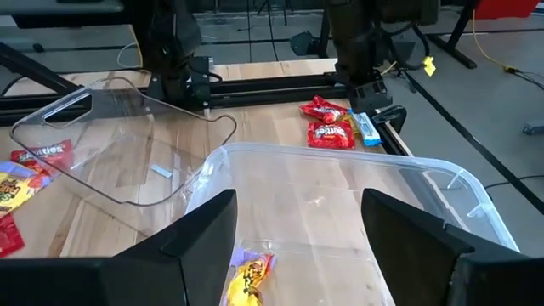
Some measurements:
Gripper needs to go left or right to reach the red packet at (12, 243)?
left
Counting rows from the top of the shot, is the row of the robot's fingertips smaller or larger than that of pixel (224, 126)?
larger
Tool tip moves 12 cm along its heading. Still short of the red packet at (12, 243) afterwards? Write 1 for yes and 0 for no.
1
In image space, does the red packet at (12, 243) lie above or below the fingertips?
below
